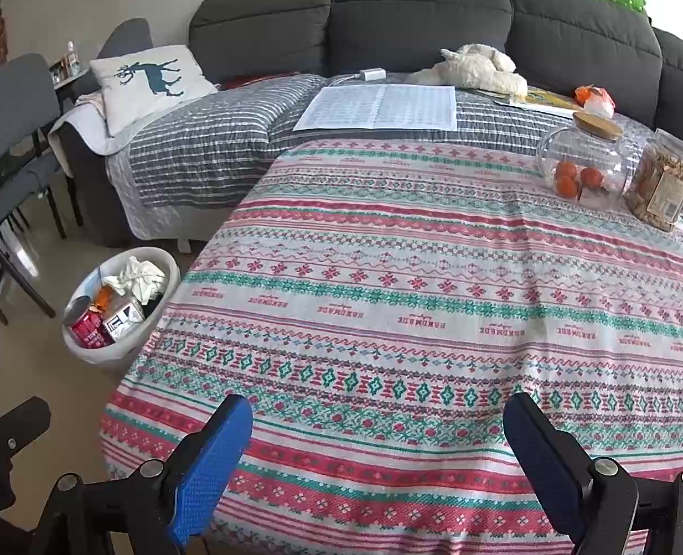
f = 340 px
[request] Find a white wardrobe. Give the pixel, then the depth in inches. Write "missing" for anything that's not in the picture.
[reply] missing
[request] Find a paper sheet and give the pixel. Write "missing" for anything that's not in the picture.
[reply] (382, 107)
